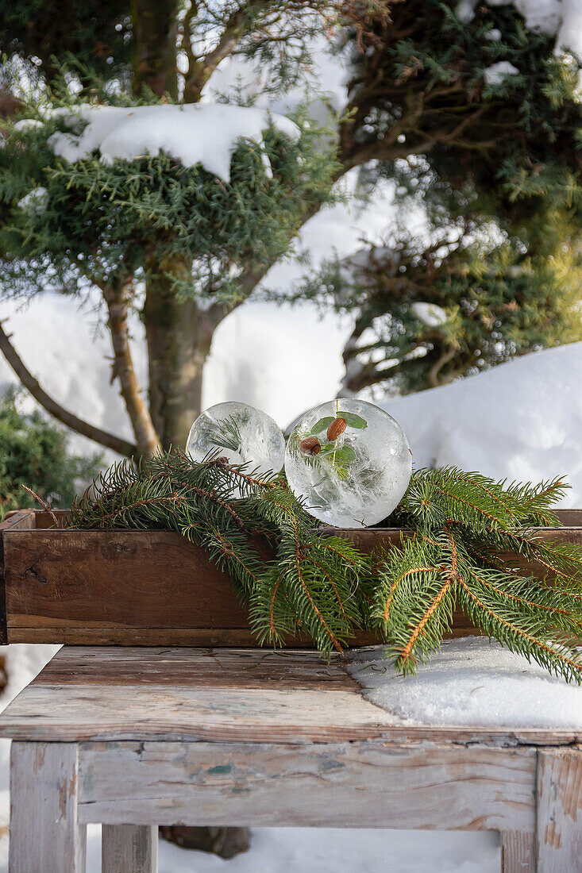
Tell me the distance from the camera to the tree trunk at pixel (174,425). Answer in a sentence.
Looking through the camera, the tree trunk at pixel (174,425) is about 5.9 ft away.
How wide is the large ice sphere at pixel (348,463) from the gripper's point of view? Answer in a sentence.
The large ice sphere at pixel (348,463) is approximately 0.4 ft in width.
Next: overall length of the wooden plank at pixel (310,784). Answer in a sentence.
Along its longest axis, the wooden plank at pixel (310,784) measures 1.3 ft.
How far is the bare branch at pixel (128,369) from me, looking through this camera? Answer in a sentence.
The bare branch at pixel (128,369) appears at a camera distance of 5.7 ft.
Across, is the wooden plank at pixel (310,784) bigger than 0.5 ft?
No.
